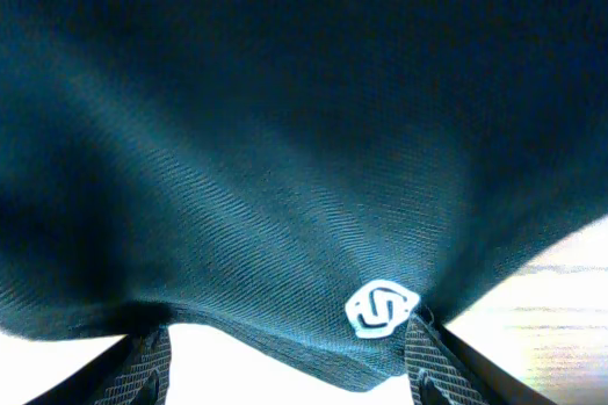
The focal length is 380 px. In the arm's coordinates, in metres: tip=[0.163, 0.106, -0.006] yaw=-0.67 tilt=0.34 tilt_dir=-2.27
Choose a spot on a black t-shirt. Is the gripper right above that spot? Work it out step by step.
Black t-shirt: pixel (204, 161)
Spot straight below the gripper: (284, 345)
Error right in the image ≈ -0.013 m
Error up in the image ≈ 0.053 m
Image right, in the arm's axes = (cos(yaw), sin(yaw)) = (cos(-0.67), sin(-0.67)) = (0.784, -0.621)
Image up, in the arm's axes = (-sin(yaw), cos(yaw)) = (0.621, 0.784)
Move = error right · image right + error up · image up = -0.013 · (0.784, -0.621) + 0.053 · (0.621, 0.784) = (0.023, 0.050) m
Target = tip + move = (0.163, 0.106) + (0.023, 0.050) = (0.186, 0.156) m
Distance to move = √(0.023² + 0.050²) = 0.055 m
Lined up (within 0.02 m)? 0.055 ≥ 0.02, so no
